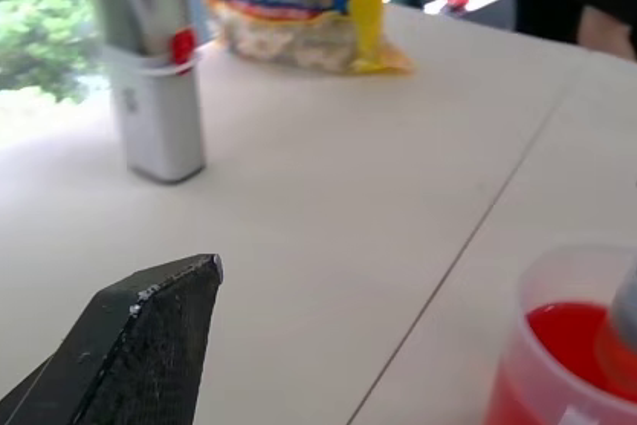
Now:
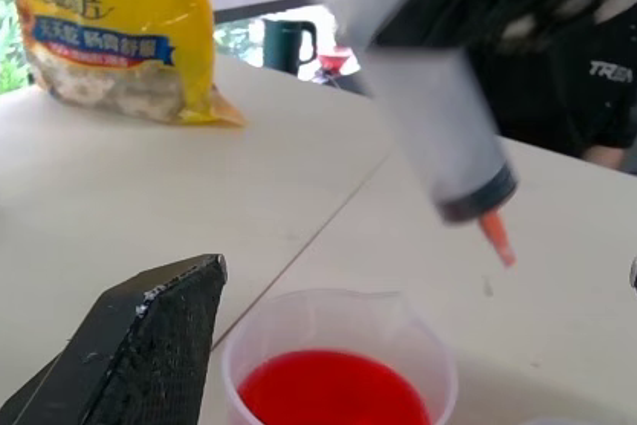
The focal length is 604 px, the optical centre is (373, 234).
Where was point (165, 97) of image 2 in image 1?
[340, 47]
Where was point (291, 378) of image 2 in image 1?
[544, 335]
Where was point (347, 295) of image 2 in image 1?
[604, 256]
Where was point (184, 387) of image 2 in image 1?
on the gripper
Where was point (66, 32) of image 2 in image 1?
out of view
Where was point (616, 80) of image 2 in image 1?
out of view
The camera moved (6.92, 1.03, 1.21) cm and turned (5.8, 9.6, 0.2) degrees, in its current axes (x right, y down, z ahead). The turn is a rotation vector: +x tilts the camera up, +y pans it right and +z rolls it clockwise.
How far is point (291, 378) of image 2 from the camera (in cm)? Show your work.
Same point in image 1: (544, 335)
Lens distortion: small
Corrected for the turn = (544, 335) rotated by (-5.8, -9.6, -0.2) degrees = (442, 394)
Shift in x = 442 - 291 = 151 px
Pixels from centre = 442 - 373 = 69 px
Depth = (focal length * move right - pixels from centre * move ahead) / shift = (604 * 6.92 - 69 * 1.21) / 151 = (4179.68 - 83.49) / 151 = 4096.19 / 151 = 27.1 cm
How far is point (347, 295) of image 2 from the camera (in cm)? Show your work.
Same point in image 1: (604, 256)
Lens distortion: small
Corrected for the turn = (604, 256) rotated by (-5.8, -9.6, -0.2) degrees = (496, 315)
Shift in x = 496 - 347 = 149 px
Pixels from centre = 496 - 373 = 123 px
Depth = (focal length * move right - pixels from centre * move ahead) / shift = (604 * 6.92 - 123 * 1.21) / 149 = (4179.68 - 148.83) / 149 = 4030.85 / 149 = 27.1 cm
